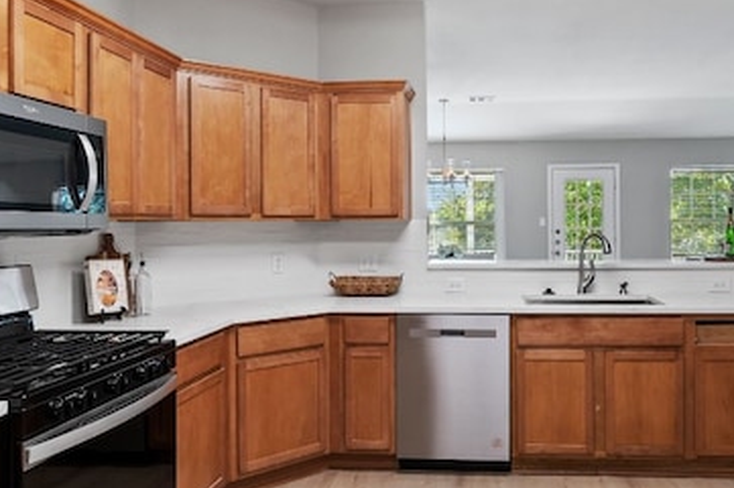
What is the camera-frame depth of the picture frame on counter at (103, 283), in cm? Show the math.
Opposite edges: (104, 257), (104, 317)
Actual size parallel to the image plane ≈ 26.1 cm
Size in pixels = 317 − 257 = 60 px
Focal length ≈ 680 px
Depth = focal length × actual size ÷ size in pixels = 680 × 26.1 ÷ 60 = 295.8 cm
